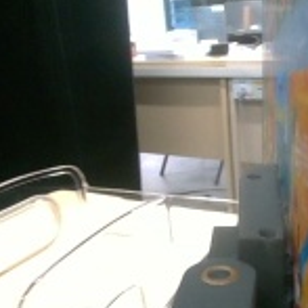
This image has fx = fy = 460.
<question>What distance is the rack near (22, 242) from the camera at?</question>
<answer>Its depth is about 0.33 m.</answer>
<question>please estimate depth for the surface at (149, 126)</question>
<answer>The camera is 1.98 m from the surface at (149, 126).</answer>
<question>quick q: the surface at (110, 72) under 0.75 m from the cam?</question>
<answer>no</answer>
